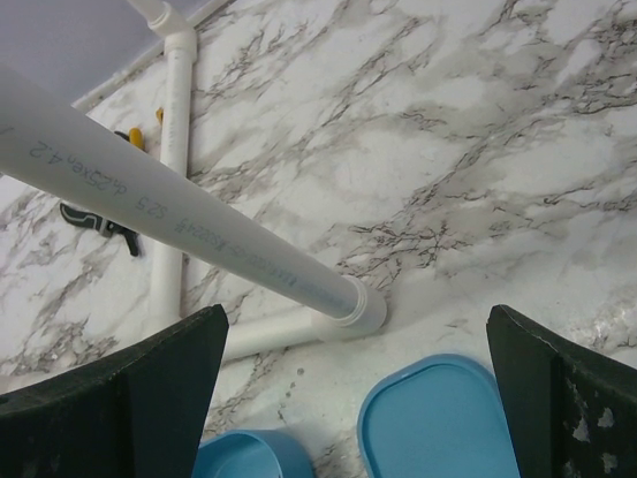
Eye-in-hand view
How far does the blue lid at (433, 433) lie from the point of view of this shot?
(A) 51.4 centimeters
(B) 28.2 centimeters
Answer: (B)
Looking at the image, does the blue lid at (433, 433) sit to the right of the end effector?
(A) Yes
(B) No
Answer: (A)
